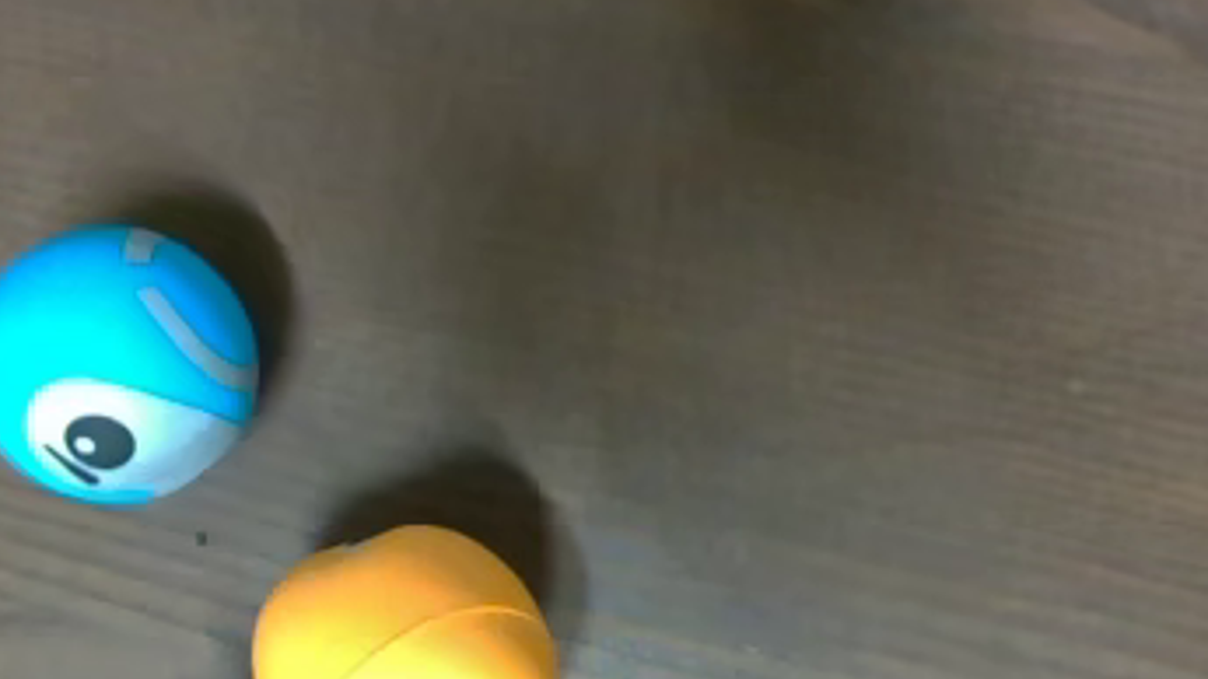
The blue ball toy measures 5.5 centimetres across.
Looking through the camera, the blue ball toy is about 21.9 centimetres away.
